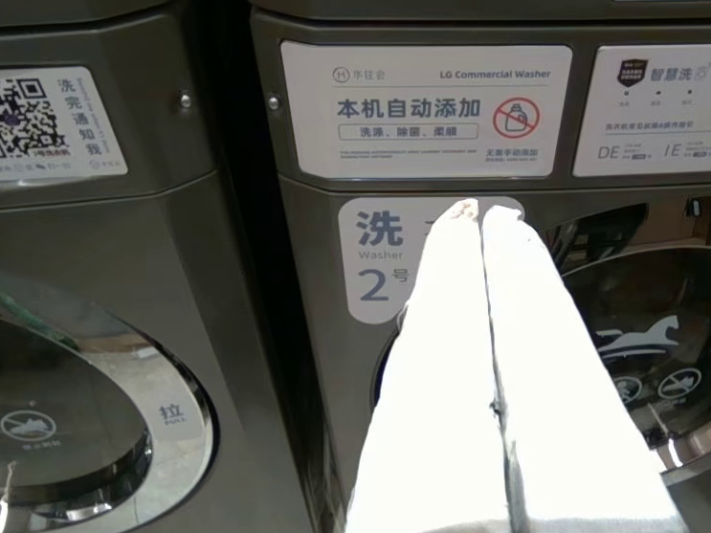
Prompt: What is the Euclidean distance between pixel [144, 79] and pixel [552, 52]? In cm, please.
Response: 27.7 cm

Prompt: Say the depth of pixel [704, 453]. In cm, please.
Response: 79.2 cm

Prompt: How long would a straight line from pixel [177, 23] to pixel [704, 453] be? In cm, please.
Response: 80.0 cm

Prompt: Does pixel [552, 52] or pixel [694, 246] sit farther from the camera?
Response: pixel [694, 246]

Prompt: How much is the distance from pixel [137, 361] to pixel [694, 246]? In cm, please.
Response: 54.7 cm

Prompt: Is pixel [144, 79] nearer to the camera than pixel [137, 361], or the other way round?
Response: pixel [144, 79]

